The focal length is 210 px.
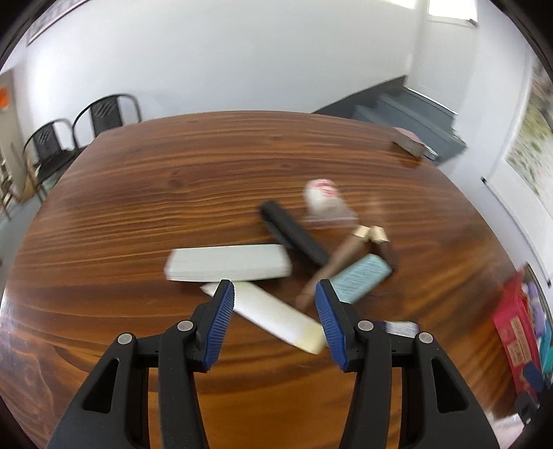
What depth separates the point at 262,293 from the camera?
0.547 ft

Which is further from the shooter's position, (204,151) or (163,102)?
(163,102)

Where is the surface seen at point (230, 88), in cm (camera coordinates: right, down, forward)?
(-33.0, -110.2, 134.8)

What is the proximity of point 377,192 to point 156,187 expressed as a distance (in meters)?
0.340

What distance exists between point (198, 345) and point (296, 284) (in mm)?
134

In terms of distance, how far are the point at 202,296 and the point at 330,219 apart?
0.510ft

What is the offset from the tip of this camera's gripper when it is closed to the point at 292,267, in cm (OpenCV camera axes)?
(1.9, 0.1, 7.3)

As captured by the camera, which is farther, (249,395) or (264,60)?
(264,60)

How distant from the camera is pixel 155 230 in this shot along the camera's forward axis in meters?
0.216

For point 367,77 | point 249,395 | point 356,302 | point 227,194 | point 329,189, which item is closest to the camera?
point 249,395

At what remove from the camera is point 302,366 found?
140 mm

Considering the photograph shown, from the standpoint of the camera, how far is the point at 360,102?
1562 millimetres

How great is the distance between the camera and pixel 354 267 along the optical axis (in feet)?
0.594

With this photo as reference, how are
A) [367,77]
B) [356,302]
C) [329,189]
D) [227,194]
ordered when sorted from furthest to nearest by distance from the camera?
1. [367,77]
2. [227,194]
3. [329,189]
4. [356,302]

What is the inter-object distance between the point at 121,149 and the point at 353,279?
0.483 metres

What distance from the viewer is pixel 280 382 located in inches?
5.14

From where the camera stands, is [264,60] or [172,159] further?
[264,60]

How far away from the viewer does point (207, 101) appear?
1397 mm

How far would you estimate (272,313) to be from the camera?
5.96 inches

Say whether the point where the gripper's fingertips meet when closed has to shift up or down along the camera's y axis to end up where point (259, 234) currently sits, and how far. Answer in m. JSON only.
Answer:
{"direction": "up", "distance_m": 0.031}

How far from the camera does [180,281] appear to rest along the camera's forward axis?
7.06 inches

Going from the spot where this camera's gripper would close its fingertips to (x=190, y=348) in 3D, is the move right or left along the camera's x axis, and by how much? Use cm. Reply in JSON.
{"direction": "left", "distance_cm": 3.0}

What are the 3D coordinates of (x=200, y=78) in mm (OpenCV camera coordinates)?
(-549, -1155, 1236)

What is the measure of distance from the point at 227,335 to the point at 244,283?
0.150 ft

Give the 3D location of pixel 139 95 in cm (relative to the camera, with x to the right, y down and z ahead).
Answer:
(-106.7, -108.2, 119.1)

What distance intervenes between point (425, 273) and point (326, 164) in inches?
9.38

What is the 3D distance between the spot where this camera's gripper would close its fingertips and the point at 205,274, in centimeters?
6.4
